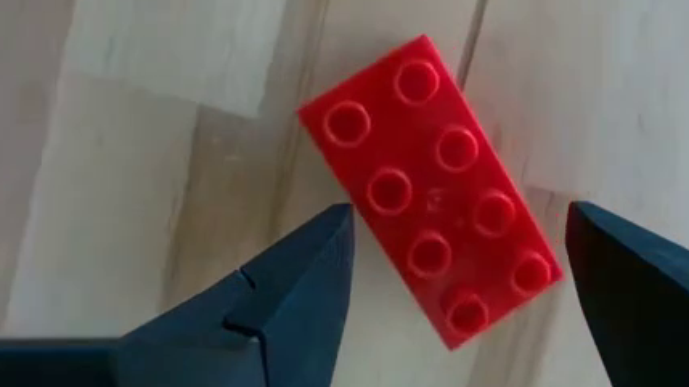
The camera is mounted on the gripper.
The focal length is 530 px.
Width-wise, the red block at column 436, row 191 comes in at 3.1 centimetres.
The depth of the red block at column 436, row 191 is 11.0 centimetres.
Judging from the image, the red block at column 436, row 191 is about 6.1 centimetres long.
